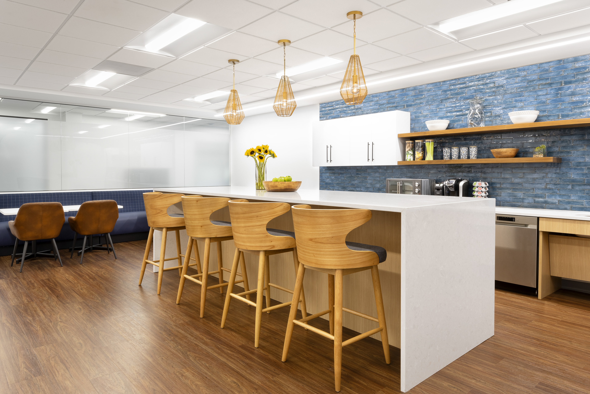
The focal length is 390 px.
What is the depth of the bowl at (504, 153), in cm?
461.5
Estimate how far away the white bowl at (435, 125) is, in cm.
530.0
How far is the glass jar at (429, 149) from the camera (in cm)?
536.0
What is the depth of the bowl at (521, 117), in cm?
448.9
